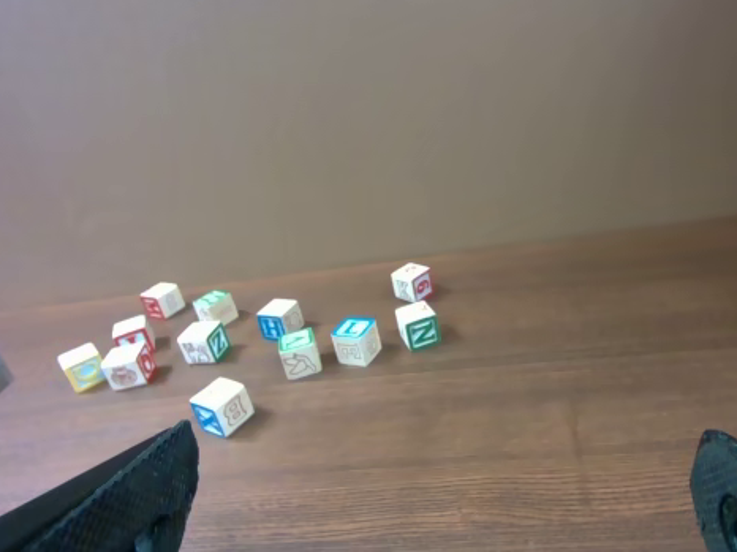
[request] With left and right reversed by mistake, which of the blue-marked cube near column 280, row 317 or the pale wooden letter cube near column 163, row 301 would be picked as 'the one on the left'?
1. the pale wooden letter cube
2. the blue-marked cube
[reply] 2
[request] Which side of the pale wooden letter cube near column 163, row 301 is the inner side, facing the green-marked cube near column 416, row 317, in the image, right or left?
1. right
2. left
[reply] 1
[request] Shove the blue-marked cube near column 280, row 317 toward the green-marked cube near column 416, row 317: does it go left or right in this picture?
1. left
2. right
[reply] 2
